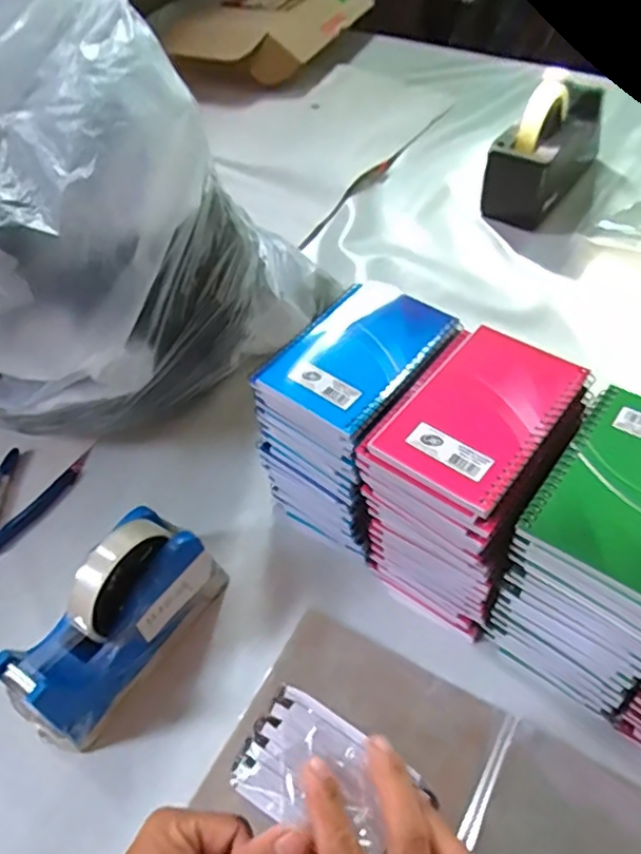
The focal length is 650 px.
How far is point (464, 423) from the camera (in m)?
0.398
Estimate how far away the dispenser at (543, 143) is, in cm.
79.0
